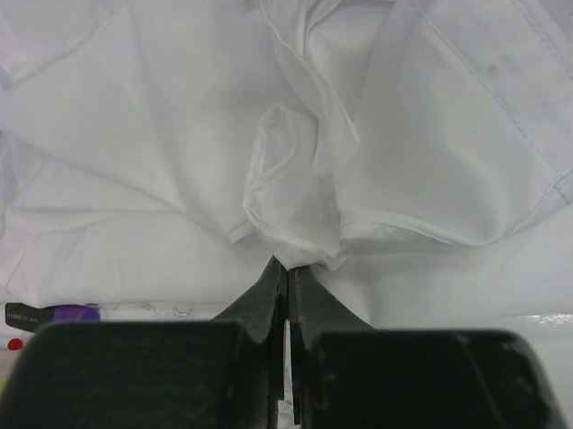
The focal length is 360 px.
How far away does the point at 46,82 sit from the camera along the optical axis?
0.229 m

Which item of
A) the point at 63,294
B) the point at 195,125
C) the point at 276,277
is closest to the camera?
the point at 276,277

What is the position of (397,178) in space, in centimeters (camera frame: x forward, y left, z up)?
(16.6, -5.2, 1.7)

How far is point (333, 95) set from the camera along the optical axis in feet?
0.561

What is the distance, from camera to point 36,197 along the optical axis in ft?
0.855

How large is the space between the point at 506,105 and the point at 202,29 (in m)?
0.158

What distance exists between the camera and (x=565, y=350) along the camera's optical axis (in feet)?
0.478

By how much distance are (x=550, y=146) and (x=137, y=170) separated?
223 millimetres

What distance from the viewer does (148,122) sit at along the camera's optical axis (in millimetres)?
223

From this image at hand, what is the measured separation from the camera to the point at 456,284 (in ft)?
0.533

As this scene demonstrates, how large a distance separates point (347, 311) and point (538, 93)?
133mm

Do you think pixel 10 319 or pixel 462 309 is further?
pixel 10 319

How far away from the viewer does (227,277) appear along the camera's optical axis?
217 millimetres

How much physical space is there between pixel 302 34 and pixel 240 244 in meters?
0.119

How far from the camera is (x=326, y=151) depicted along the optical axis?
0.553ft

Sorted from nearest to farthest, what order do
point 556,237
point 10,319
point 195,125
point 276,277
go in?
1. point 276,277
2. point 556,237
3. point 195,125
4. point 10,319

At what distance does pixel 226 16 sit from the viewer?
0.624ft

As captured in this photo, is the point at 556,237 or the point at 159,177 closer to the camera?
the point at 556,237

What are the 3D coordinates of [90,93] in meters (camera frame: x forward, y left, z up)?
(0.227, 0.125, 0.077)

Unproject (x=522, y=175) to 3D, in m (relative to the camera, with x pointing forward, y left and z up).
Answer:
(0.147, -0.100, 0.017)

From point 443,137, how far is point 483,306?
0.078 m

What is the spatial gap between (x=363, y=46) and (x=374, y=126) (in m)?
0.040

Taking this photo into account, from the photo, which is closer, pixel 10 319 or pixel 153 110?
pixel 153 110
